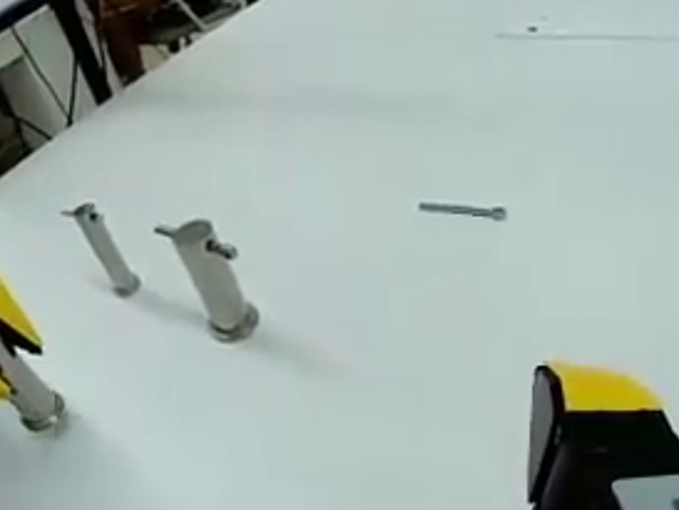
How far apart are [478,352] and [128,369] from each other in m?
0.174

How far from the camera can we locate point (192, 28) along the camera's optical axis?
2.099 meters

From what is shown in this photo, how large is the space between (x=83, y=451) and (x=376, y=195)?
0.227 metres

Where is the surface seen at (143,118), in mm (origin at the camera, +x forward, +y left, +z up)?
(519, 207, 144)

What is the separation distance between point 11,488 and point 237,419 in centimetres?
11.7

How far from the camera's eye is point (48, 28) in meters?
1.622

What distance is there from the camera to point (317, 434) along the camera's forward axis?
0.216m

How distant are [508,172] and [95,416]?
27.4 centimetres

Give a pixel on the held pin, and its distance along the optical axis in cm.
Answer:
(31, 389), 21.7 cm

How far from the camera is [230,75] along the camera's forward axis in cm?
55.9

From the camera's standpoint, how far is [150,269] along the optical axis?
1.053ft

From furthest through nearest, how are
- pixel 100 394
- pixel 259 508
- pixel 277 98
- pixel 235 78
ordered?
1. pixel 235 78
2. pixel 277 98
3. pixel 100 394
4. pixel 259 508

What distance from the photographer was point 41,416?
0.747ft

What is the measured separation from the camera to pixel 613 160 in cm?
30.6

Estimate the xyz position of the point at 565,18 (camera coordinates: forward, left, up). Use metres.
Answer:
(0.489, -0.255, 0.230)

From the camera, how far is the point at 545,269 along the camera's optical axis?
0.258 meters

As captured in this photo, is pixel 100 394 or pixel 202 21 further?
pixel 202 21

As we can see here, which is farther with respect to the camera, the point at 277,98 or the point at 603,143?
the point at 277,98
